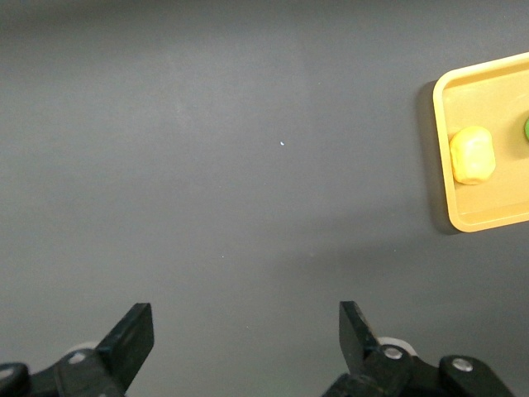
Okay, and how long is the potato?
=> 8.9 centimeters
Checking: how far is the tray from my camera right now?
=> 54.1 centimeters
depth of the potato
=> 48.4 centimeters
